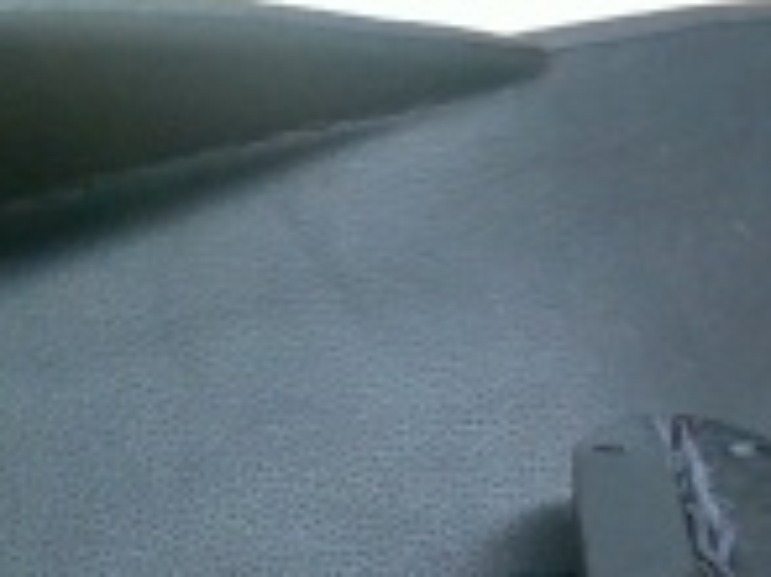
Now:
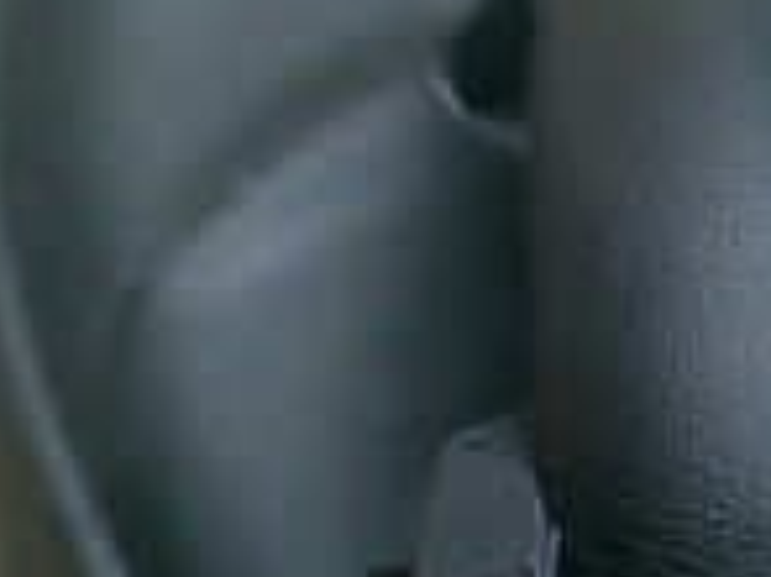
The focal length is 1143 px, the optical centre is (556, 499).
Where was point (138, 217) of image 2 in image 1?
out of view
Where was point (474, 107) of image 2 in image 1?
out of view
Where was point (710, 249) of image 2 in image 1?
out of view
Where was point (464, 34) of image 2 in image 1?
out of view
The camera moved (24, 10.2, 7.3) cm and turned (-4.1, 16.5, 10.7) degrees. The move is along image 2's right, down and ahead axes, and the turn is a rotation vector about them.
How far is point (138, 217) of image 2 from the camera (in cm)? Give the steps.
Match in image 1: out of view, so can't triangulate
Depth by eye ≈ 12.8 cm
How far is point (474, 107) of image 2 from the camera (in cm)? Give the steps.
Match in image 1: out of view, so can't triangulate
Depth by eye ≈ 16.1 cm
